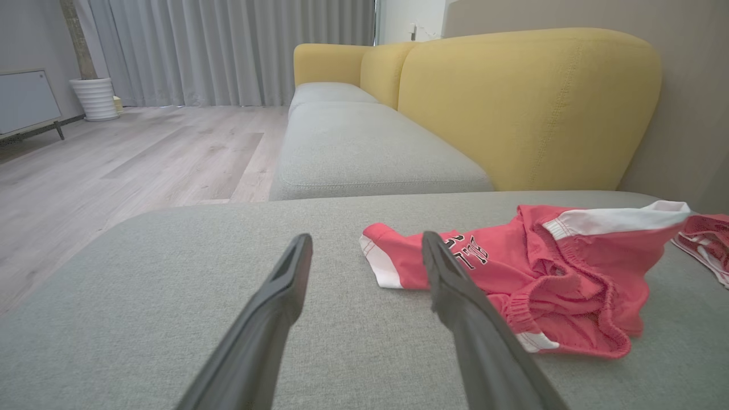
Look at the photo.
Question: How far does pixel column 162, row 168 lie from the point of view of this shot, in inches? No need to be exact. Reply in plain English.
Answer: The camera sees pixel column 162, row 168 at a depth of 61 in.

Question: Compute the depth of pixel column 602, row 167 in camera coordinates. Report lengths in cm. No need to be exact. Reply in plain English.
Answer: Looking through the camera, pixel column 602, row 167 is about 66 cm away.

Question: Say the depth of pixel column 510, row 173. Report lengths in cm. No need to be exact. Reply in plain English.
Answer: From the lens, pixel column 510, row 173 is about 71 cm away.

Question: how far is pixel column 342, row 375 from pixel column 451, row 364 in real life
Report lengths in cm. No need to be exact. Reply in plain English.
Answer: Pixel column 451, row 364 and pixel column 342, row 375 sit about 9 cm from each other.

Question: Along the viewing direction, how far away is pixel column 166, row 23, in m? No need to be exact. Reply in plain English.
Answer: The range from the camera to pixel column 166, row 23 is 2.91 m.

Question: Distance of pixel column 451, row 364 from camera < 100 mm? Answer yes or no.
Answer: No.

